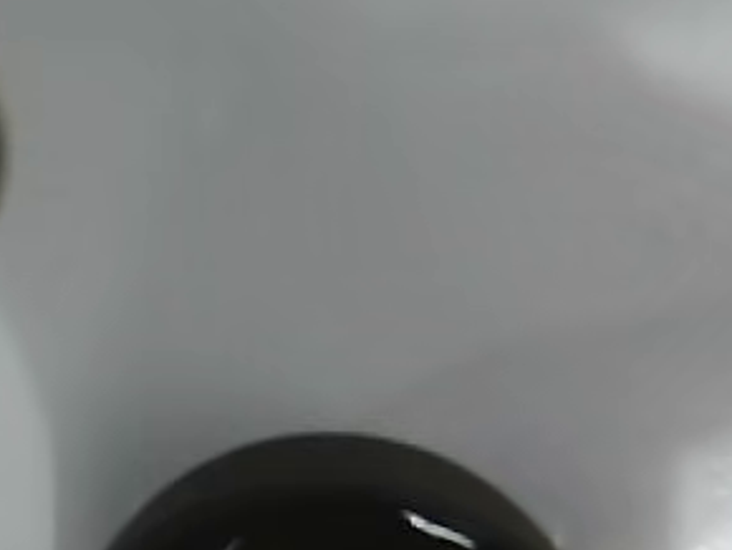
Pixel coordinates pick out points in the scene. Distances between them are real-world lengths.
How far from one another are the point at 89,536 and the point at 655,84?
0.259 ft

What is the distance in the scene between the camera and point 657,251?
0.447 ft

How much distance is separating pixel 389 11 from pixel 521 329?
1.44 inches

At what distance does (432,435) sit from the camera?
0.140m

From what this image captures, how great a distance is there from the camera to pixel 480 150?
0.133m

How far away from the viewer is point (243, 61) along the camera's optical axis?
0.131 m

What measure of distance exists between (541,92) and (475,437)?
1.50 inches

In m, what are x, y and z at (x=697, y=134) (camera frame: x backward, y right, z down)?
(-0.134, 0.034, -0.014)

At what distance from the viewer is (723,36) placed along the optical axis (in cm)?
13.2

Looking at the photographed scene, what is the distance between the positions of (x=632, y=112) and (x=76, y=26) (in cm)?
5.8

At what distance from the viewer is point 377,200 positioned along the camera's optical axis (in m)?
0.134

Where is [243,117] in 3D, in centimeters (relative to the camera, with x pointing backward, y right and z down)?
(-13.2, -1.3, -1.6)

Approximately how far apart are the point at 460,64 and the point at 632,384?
0.040 metres

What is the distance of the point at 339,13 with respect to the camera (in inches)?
5.13

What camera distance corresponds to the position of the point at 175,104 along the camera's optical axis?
13.2cm

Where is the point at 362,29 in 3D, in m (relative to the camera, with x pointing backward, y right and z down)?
(-0.131, 0.000, -0.025)

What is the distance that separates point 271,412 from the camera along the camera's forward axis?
0.139m
